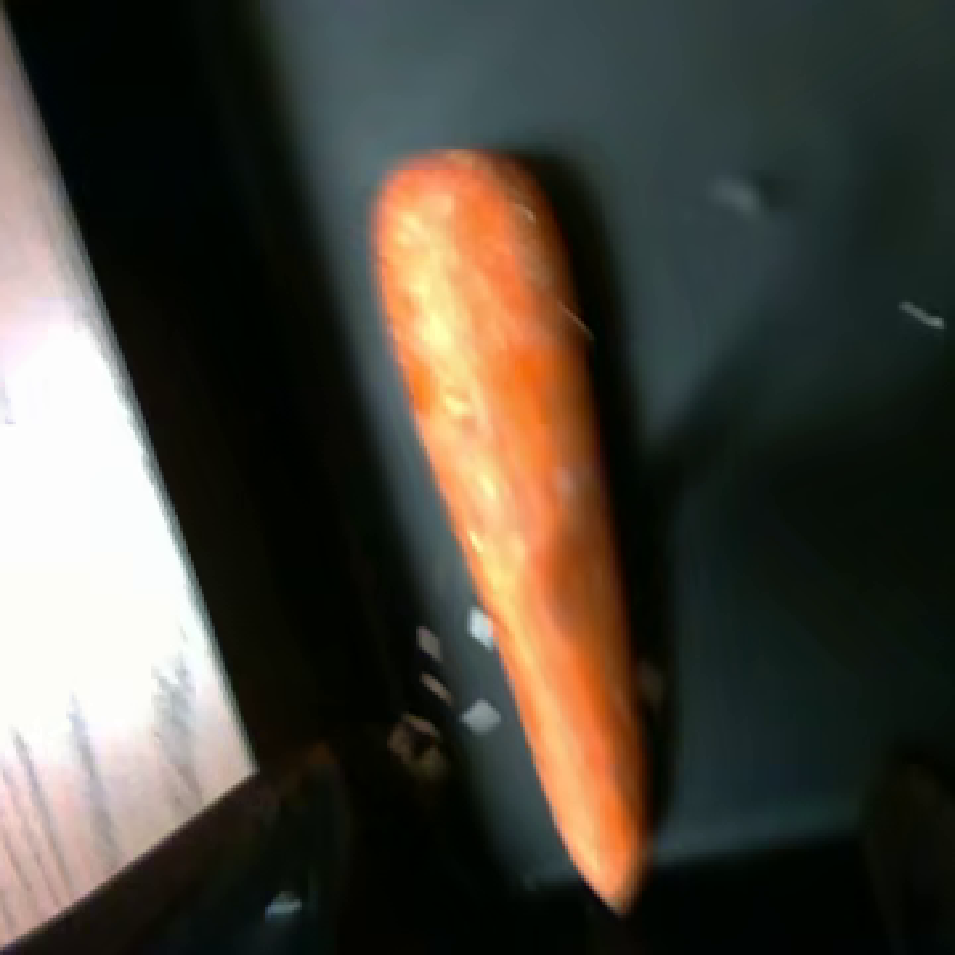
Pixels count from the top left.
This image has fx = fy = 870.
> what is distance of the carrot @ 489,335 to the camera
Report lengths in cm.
13.5 cm
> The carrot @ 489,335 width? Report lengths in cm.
2.6 cm
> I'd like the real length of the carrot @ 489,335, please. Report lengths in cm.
13.6 cm
